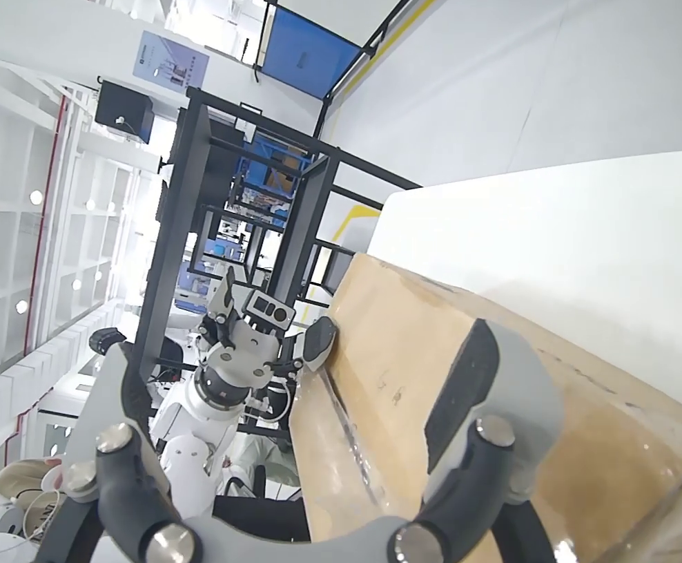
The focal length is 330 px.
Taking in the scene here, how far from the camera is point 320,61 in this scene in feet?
9.072

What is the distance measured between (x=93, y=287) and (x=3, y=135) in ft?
7.645

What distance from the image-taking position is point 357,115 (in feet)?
8.429

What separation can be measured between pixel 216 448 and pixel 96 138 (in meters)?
5.043

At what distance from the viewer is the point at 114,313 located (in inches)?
191.35

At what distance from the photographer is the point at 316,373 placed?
1.148ft

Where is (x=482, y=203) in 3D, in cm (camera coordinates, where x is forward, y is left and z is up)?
(46.7, -19.0, 10.0)

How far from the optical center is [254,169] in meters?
2.947

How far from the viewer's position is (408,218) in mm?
638

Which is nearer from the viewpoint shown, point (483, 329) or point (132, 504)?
point (132, 504)

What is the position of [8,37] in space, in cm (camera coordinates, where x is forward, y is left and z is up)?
(254.3, 285.4, 213.6)

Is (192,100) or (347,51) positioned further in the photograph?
(347,51)

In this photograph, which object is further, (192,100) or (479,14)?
(479,14)

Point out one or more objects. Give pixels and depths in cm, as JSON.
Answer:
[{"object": "box", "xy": [404, 331], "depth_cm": 23.1}]

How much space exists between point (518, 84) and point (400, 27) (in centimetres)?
143.6

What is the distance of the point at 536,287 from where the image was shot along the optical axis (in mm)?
349

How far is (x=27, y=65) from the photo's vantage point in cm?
267.4

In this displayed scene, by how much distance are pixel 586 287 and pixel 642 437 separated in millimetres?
235
